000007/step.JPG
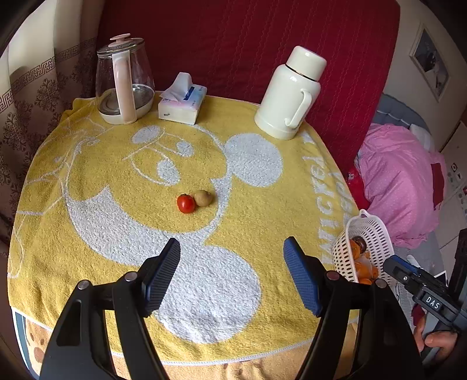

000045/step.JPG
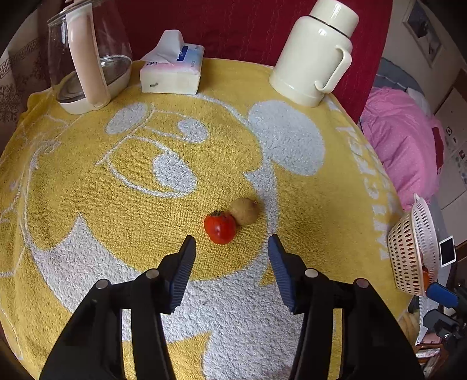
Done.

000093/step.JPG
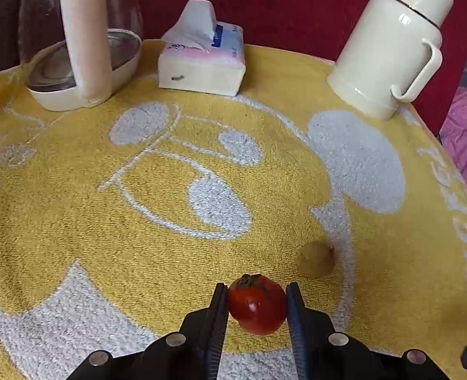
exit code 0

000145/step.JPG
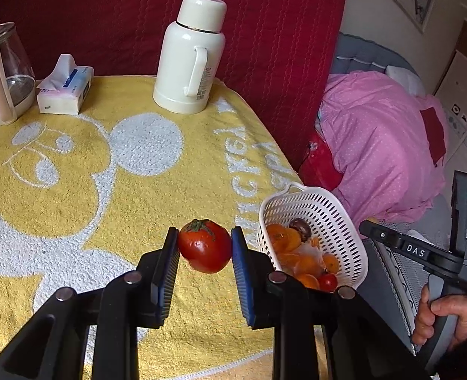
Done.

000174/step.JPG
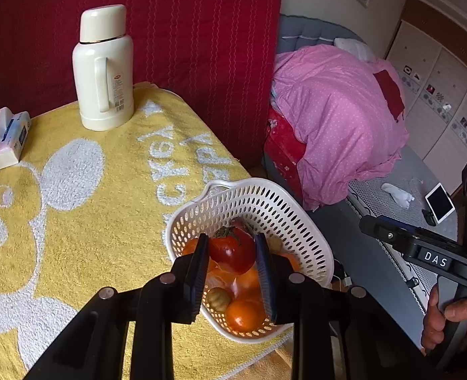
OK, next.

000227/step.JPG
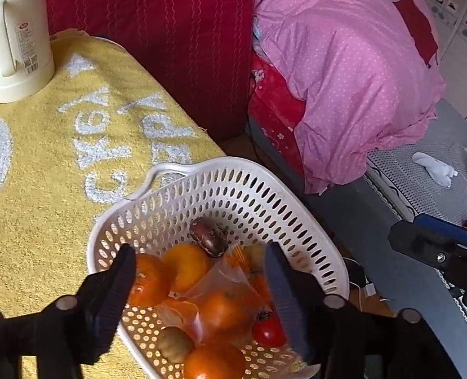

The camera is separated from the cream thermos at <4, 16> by 0.17 metres.
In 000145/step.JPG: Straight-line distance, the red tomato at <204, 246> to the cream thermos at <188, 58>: 0.37 metres.
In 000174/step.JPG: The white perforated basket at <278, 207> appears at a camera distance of 0.28 metres.
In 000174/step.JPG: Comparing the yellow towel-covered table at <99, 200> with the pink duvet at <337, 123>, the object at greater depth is the pink duvet.
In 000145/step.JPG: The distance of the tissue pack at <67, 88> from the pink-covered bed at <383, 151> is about 1.24 metres.
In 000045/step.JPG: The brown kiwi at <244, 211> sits 0.16 metres from the camera.
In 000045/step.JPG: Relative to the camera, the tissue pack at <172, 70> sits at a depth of 0.21 metres.
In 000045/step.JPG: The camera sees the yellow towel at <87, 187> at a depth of 0.15 metres.
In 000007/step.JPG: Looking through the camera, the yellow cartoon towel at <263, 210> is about 0.31 metres away.
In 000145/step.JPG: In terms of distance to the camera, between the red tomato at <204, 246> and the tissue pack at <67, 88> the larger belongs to the tissue pack.
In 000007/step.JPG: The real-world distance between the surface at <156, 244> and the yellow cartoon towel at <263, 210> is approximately 0.19 metres.
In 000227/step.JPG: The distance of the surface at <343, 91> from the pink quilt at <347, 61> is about 0.12 metres.
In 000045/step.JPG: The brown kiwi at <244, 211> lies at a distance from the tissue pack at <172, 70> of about 0.22 metres.
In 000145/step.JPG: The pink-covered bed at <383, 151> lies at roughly 0.95 metres from the camera.
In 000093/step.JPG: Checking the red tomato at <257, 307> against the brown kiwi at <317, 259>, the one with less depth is the red tomato.
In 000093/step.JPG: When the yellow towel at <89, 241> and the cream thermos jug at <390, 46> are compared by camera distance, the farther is the cream thermos jug.
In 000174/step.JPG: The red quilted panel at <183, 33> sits 0.69 metres from the camera.
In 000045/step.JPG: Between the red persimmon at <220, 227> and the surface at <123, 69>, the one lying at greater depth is the surface at <123, 69>.
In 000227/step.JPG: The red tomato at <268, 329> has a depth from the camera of 0.18 metres.
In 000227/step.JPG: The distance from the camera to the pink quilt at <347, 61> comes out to 0.86 metres.
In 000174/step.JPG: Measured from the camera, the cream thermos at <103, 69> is 0.23 metres away.
